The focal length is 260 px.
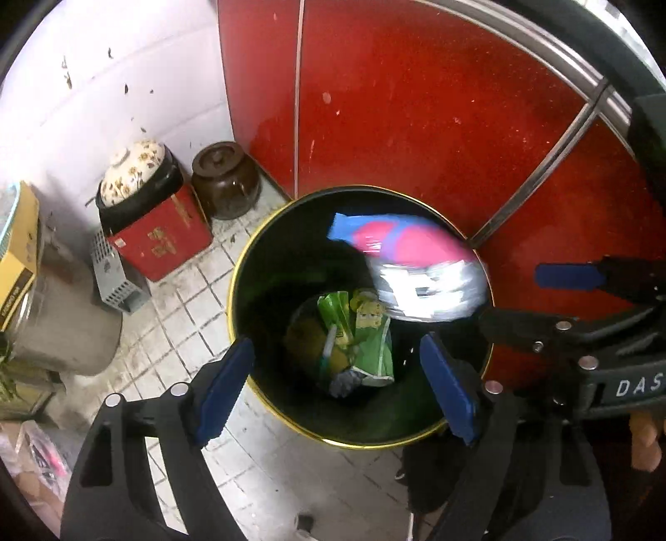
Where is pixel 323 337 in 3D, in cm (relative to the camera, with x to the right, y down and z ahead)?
(-1.9, 10.9, 41.1)

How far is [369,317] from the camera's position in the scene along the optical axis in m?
0.397

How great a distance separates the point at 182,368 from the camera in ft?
1.910

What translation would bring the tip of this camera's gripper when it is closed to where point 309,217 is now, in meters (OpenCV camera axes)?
(-0.026, -0.090, 0.126)

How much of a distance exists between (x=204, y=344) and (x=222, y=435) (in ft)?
0.850

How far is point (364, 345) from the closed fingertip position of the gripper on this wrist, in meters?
0.260

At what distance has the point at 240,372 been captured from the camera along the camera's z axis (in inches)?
3.66

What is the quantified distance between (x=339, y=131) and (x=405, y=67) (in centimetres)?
17.7

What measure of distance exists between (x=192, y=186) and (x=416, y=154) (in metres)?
0.578

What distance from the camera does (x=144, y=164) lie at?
44.3 cm

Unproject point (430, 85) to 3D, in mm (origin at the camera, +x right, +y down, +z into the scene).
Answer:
(103, -199, 208)

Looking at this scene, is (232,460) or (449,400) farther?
(232,460)

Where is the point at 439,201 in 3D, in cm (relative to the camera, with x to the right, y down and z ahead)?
(13.8, -9.1, 31.0)

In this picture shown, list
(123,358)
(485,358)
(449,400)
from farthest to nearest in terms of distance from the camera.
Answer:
(123,358)
(485,358)
(449,400)

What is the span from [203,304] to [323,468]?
0.562m

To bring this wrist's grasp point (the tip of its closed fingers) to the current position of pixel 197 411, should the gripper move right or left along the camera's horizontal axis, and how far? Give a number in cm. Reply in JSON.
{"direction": "left", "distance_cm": 4.2}

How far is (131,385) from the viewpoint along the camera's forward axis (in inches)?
20.70

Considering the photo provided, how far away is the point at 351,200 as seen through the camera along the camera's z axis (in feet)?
0.844

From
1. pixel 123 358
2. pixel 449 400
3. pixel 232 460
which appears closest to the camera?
pixel 449 400

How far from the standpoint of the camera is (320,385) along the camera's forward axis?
361 millimetres

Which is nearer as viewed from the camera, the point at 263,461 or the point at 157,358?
the point at 263,461

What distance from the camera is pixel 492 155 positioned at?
0.209m

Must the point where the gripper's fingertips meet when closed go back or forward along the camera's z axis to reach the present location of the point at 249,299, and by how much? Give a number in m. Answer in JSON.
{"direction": "forward", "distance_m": 0.097}

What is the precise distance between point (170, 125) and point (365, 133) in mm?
633

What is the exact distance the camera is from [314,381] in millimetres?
365

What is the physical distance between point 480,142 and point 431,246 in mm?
157

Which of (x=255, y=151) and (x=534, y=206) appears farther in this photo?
(x=255, y=151)
